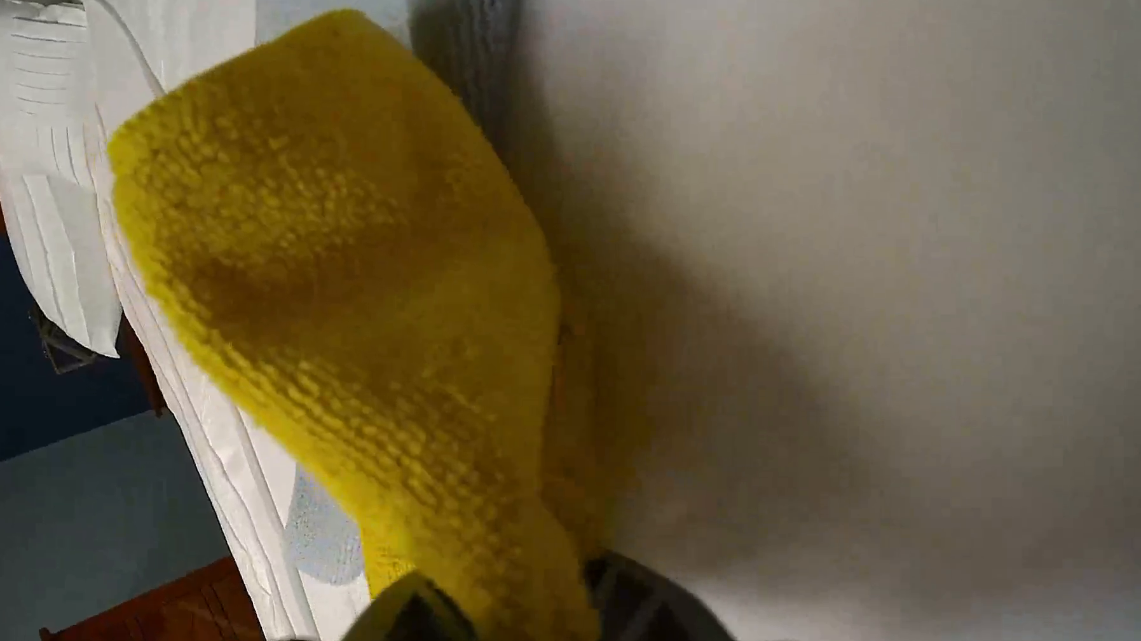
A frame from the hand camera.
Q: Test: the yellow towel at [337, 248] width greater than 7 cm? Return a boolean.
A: False
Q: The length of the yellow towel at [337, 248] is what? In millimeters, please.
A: Roughly 94 mm
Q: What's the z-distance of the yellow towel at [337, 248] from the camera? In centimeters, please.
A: Roughly 8.7 cm
